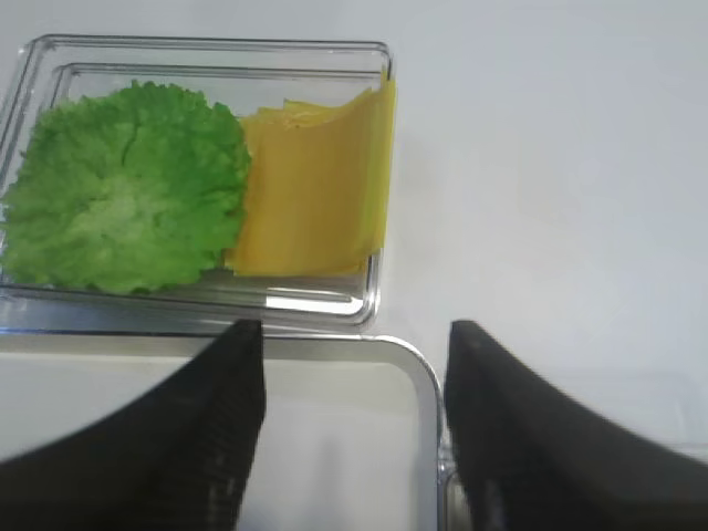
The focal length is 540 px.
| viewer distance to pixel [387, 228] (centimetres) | 30.8 |
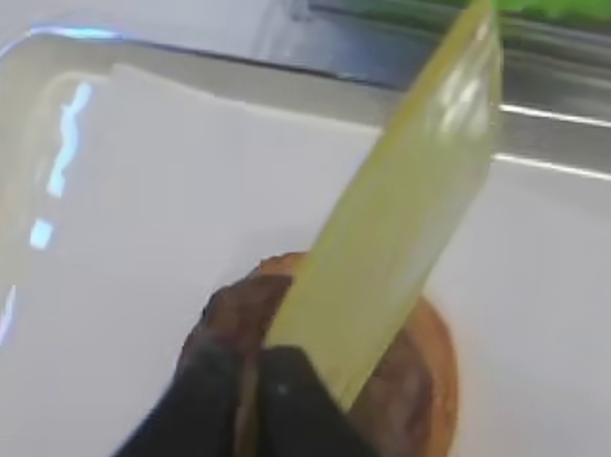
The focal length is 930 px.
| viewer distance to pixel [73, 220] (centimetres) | 39.0 |
